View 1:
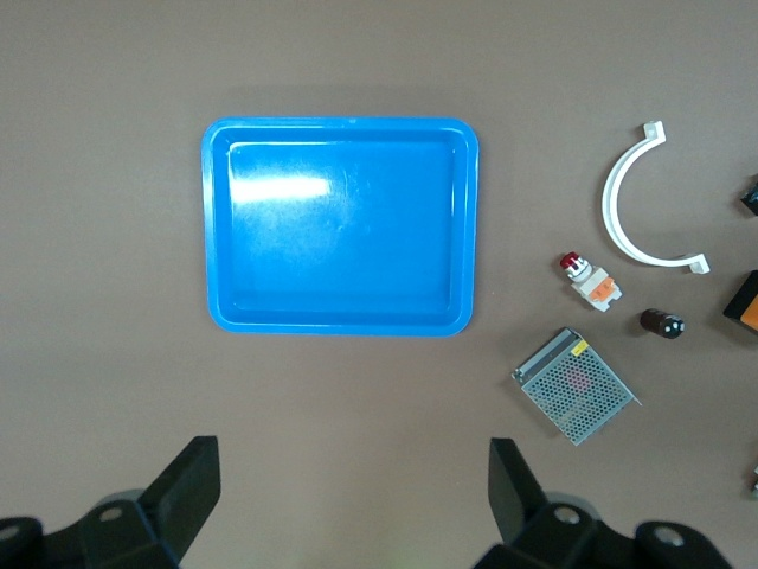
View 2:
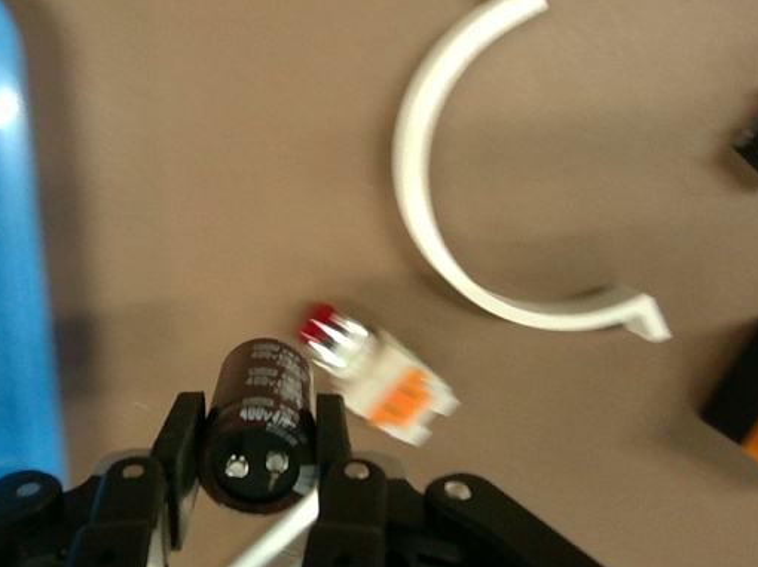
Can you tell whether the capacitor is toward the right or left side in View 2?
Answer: Left
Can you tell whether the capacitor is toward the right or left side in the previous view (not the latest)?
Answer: Right
